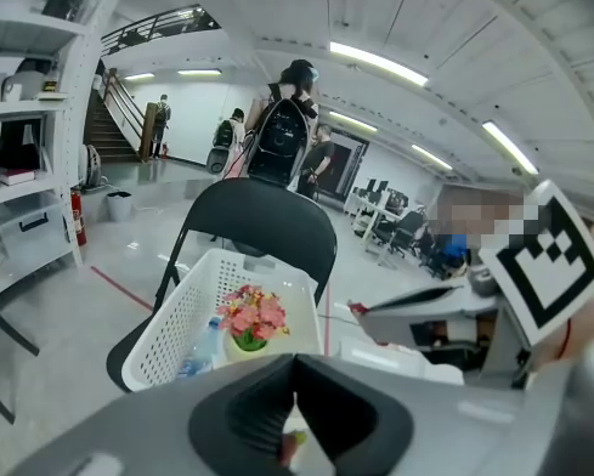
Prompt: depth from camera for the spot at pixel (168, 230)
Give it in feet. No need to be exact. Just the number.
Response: 5

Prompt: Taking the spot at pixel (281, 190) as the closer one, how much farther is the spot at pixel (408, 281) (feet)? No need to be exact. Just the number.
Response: 7

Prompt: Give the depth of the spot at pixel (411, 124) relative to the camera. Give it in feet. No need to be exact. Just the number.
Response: 12

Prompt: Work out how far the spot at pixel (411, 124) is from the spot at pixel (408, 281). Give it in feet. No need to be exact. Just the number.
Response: 12

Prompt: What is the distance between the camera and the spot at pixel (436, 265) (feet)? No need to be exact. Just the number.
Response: 12

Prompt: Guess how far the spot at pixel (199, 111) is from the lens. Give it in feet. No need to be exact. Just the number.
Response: 12

